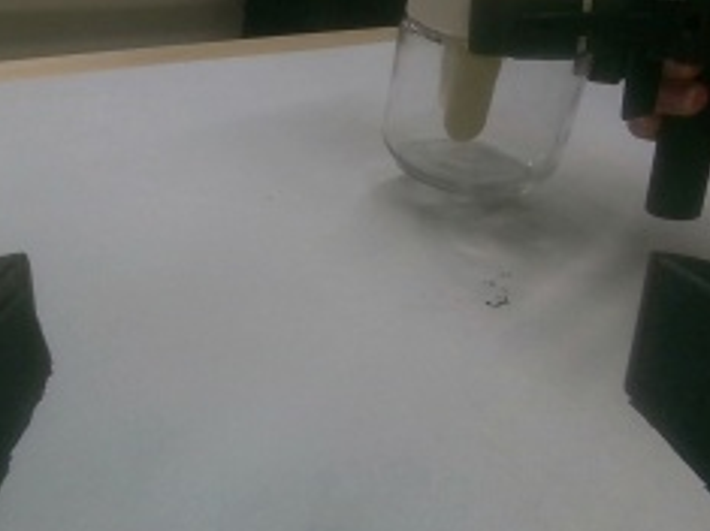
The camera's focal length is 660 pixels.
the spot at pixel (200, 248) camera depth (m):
0.265
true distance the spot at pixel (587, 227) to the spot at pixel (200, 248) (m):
0.203
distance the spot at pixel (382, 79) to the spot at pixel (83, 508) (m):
0.420
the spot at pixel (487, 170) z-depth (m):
0.299
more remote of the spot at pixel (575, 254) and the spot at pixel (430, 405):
spot at pixel (575, 254)
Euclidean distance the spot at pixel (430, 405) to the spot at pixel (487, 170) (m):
0.125
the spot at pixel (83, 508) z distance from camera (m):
0.158
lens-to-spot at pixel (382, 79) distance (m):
0.513
